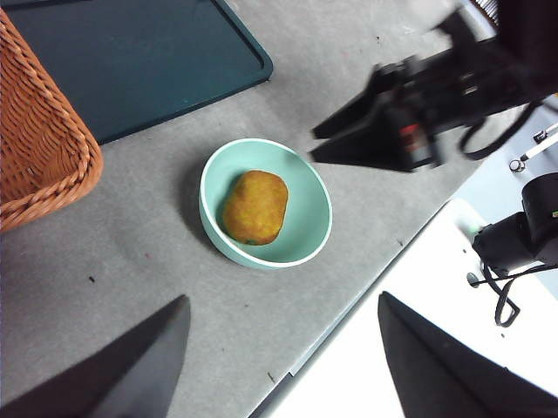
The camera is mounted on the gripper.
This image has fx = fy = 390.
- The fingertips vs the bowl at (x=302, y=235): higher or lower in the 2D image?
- lower
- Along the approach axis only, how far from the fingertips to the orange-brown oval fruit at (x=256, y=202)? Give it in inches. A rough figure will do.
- 8 inches
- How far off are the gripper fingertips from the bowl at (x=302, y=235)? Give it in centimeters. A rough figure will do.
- 24 centimeters
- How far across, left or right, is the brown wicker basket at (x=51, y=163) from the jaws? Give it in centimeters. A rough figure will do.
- left 17 centimeters
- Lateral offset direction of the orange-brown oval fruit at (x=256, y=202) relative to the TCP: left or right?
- left
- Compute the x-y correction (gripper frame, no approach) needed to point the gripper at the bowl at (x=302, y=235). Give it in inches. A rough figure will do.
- right 1 inch, then down 3 inches
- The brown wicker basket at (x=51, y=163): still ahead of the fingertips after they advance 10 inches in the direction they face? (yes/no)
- no
